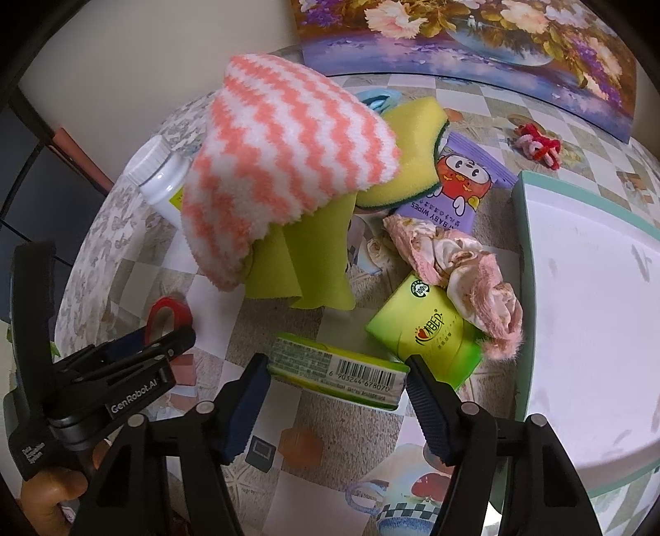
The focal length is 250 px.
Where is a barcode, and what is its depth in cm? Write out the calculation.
Position in the image: (369, 375)
Endpoints: (337, 366), (394, 381)
Span in pixels = sqrt((394 - 337)**2 + (381 - 366)**2) = 59 px
Real span ~ 2.5 cm
Distance = focal length * real span / span in pixels = 250 * 2.5 / 59 = 10.6 cm
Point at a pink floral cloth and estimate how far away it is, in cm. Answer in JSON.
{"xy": [466, 268], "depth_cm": 11.5}
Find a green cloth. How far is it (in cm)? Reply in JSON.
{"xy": [314, 256], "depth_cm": 12.1}
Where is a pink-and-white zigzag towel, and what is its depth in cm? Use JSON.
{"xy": [285, 165], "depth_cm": 9.3}
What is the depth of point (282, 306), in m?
0.179
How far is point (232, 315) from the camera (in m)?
0.186
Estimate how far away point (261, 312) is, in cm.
18.1
